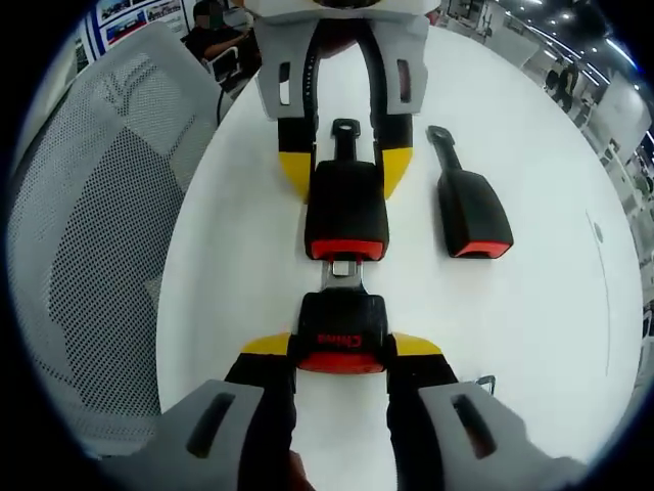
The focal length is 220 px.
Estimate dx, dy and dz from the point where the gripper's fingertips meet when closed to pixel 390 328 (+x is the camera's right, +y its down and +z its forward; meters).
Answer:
(0.033, -0.007, 0.006)

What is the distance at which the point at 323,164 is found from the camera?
0.15m

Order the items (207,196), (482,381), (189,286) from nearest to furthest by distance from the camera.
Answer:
(482,381) → (189,286) → (207,196)

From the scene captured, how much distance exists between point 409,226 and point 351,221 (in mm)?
59

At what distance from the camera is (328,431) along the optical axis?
0.333ft

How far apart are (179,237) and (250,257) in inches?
3.09

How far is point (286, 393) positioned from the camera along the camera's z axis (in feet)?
0.22

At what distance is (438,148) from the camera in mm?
185

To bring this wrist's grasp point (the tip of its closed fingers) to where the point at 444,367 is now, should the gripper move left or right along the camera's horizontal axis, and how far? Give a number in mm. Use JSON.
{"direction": "right", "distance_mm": 41}

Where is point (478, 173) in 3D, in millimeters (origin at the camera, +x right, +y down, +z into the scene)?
(155, -77, 186)

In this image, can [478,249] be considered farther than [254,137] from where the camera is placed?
No

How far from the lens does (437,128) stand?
19.5 cm

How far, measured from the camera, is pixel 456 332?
5.06 inches

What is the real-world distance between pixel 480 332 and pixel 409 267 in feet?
0.26

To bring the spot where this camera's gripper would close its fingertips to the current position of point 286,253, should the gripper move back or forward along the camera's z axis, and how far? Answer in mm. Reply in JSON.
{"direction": "forward", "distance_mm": 27}

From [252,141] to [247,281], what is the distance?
0.499ft

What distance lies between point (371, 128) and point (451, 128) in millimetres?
107

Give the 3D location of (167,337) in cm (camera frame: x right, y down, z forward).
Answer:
(-13.2, 7.3, 12.2)

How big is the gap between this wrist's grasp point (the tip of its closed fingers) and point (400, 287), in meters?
0.06

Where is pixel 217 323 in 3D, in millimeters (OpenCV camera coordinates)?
(-83, 56, 130)

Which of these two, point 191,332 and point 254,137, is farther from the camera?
point 254,137

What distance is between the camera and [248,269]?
0.15 meters

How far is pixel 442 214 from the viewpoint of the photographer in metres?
0.16

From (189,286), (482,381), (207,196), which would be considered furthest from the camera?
(207,196)

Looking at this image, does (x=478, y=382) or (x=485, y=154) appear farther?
(x=485, y=154)

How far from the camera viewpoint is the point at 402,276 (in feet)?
0.48

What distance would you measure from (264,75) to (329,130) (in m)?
0.12
